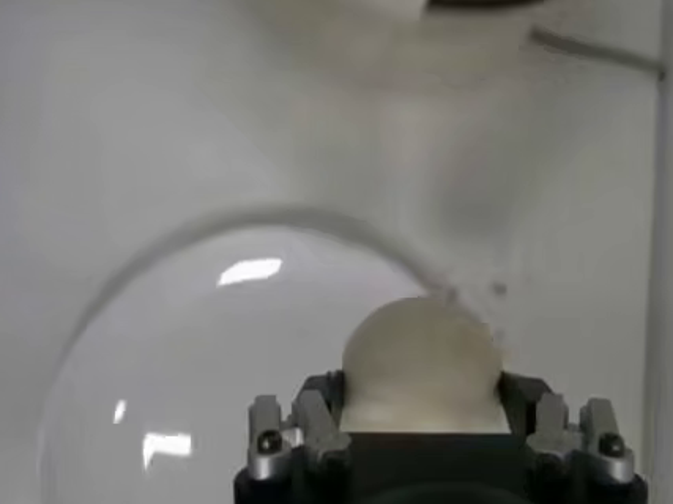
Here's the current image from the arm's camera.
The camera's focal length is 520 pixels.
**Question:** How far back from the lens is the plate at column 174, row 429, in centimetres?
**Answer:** Approximately 38.7 centimetres.

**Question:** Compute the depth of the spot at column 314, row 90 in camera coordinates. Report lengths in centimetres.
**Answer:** 42.5 centimetres.

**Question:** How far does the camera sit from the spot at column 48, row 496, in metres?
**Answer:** Its depth is about 0.377 metres.

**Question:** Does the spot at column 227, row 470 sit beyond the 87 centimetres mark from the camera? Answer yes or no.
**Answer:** no

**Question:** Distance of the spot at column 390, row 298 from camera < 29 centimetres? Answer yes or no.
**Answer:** no

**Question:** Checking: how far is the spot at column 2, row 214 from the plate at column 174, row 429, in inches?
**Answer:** Just about 7.7 inches.

